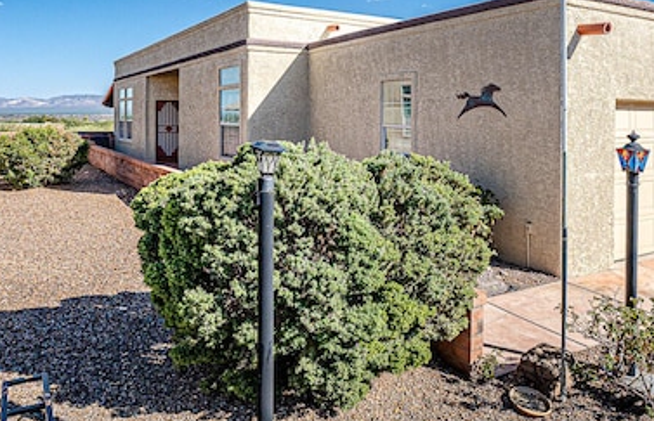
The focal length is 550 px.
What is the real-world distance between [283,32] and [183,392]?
32.6 ft

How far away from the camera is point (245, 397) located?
3.82 meters

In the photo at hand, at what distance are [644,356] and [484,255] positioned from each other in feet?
4.60

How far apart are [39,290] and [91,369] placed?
104 inches

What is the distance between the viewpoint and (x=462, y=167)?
8482mm

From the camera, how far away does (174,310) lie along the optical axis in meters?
3.90

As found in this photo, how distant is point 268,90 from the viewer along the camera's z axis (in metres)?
12.4

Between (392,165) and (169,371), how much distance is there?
2.47 metres

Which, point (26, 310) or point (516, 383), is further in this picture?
point (26, 310)

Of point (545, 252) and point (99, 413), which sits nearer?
point (99, 413)

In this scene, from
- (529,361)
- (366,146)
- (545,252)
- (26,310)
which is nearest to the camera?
(529,361)

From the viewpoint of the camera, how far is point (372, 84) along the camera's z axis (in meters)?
10.4

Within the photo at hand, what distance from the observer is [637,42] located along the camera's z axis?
7.43 m

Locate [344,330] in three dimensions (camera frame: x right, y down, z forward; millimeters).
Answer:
(123, 748, 3502)

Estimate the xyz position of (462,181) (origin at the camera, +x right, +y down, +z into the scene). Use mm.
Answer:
(1829, -401, 7164)

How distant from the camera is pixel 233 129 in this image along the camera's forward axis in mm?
13286

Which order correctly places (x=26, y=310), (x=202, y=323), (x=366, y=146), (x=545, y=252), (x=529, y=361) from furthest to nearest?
1. (x=366, y=146)
2. (x=545, y=252)
3. (x=26, y=310)
4. (x=529, y=361)
5. (x=202, y=323)

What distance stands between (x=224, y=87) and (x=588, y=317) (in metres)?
10.3

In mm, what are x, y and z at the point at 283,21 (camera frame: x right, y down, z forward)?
(-961, -4362, 12551)

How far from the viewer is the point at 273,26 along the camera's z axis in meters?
12.4

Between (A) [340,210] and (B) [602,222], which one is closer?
(A) [340,210]

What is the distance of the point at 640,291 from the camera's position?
642 cm

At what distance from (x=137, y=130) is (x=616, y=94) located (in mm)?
17084
